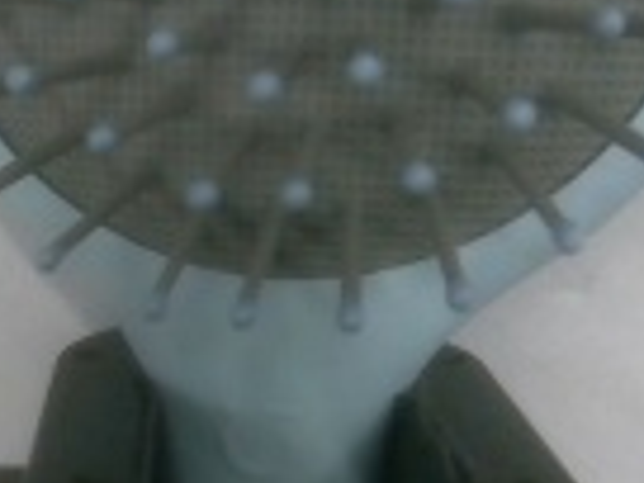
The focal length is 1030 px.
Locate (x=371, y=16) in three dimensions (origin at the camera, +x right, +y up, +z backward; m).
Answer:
(0.003, 0.017, -0.080)

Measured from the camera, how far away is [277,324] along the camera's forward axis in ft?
0.278

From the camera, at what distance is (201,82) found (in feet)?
0.265

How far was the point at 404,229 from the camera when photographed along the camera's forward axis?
0.274ft

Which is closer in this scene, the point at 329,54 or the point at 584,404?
the point at 329,54

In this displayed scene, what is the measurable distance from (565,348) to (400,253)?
37 mm

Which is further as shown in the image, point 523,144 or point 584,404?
point 584,404

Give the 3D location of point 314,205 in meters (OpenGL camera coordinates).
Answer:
(-0.001, 0.003, -0.083)

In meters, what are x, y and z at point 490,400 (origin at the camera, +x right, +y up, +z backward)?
(0.014, -0.013, -0.087)

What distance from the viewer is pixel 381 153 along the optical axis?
0.082 m

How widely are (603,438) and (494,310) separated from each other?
0.020m

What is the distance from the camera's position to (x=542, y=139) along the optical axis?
0.083m

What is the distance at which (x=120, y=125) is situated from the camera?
81 mm

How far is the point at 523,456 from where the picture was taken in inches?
3.11

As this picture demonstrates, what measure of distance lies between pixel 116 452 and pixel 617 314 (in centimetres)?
6.0

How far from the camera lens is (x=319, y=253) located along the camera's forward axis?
84 mm

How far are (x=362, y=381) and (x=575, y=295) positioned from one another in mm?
36

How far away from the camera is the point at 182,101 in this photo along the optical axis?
81mm

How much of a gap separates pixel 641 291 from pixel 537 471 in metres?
0.042

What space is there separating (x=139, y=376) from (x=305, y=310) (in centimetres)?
1.6
